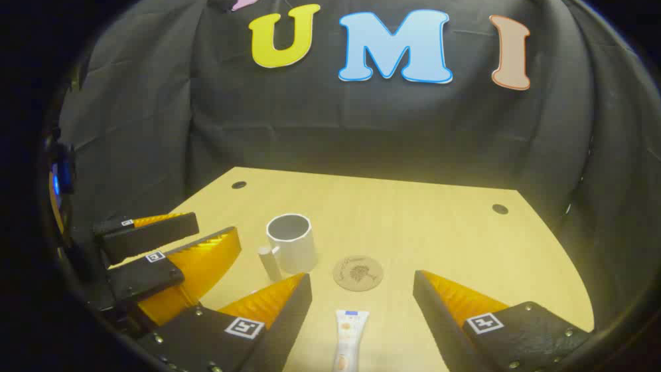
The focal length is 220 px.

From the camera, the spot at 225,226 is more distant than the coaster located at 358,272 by 12.3 cm.
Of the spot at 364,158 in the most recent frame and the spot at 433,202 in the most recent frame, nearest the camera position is the spot at 433,202 in the most recent frame.
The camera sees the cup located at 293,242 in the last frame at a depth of 30.7 cm.
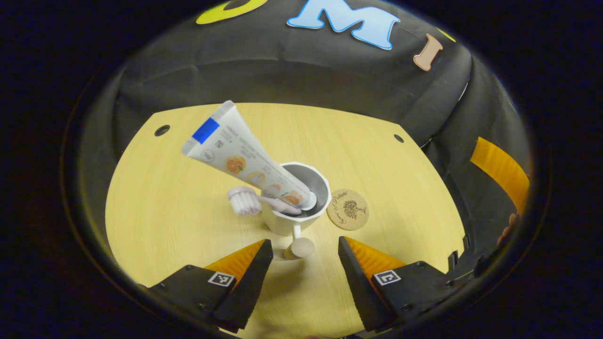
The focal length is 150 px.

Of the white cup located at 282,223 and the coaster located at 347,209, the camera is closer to the white cup.
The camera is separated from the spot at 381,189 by 33.1 cm.
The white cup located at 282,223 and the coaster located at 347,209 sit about 16.5 cm from each other.
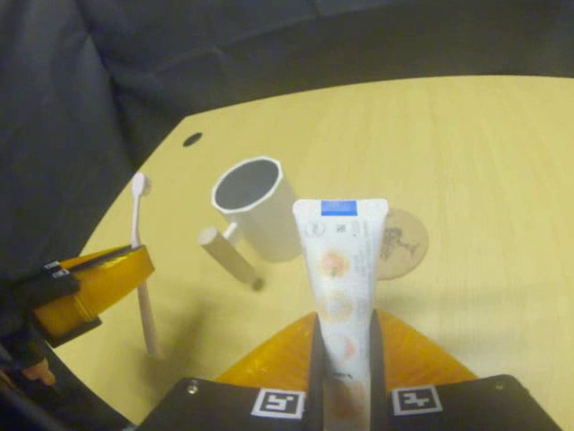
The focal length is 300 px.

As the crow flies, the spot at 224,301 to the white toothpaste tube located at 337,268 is 23.1 cm.
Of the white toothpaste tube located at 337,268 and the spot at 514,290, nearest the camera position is the white toothpaste tube located at 337,268.
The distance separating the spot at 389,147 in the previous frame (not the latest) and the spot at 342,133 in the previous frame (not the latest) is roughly 18.7 cm.
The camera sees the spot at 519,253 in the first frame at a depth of 30.5 cm.
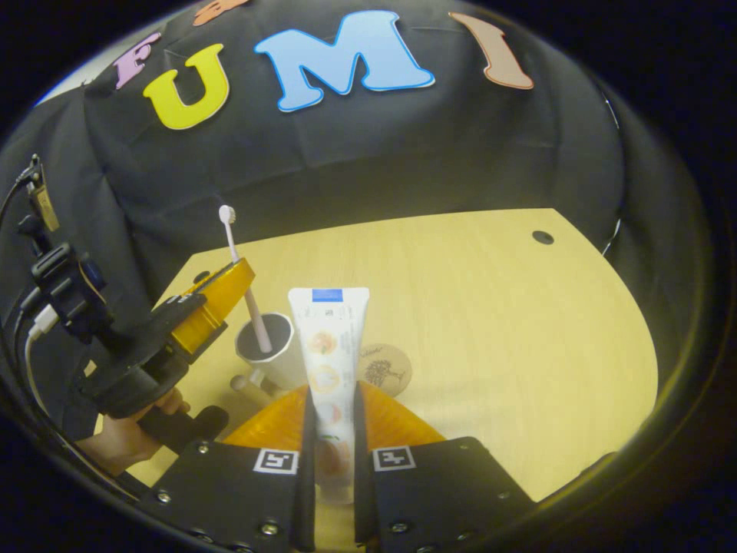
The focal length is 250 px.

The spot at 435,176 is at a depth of 51.3 cm.
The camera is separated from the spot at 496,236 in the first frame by 37.2 cm.
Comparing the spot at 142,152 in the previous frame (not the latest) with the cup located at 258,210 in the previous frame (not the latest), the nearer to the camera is the cup located at 258,210 in the previous frame (not the latest).
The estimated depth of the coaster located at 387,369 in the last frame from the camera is 30.6 cm.
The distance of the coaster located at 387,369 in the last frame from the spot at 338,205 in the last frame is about 45.9 cm.
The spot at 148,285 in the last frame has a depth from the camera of 74.1 cm.
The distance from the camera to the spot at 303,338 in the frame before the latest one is 12.3 cm.
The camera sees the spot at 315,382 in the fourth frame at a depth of 11.5 cm.
